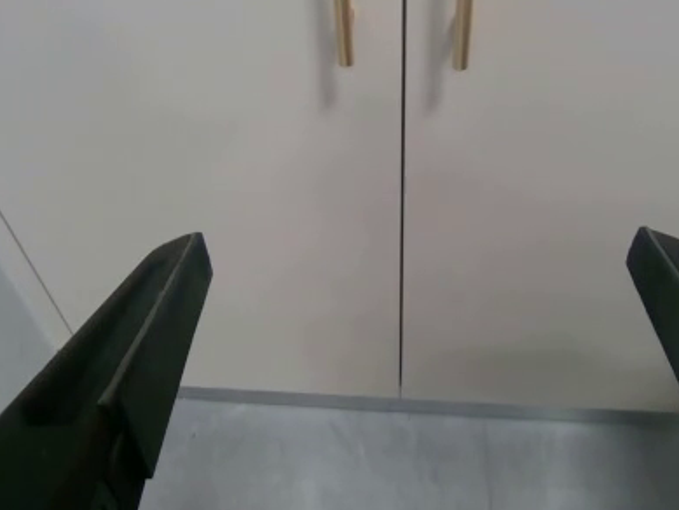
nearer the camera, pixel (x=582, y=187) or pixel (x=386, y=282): pixel (x=582, y=187)
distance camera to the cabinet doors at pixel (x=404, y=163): 41.7 cm
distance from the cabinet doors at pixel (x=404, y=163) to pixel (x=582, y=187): 13.0 cm
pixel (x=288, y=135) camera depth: 41.5 cm
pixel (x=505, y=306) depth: 50.1 cm
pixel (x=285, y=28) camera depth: 36.3 cm
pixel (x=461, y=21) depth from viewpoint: 33.6 cm
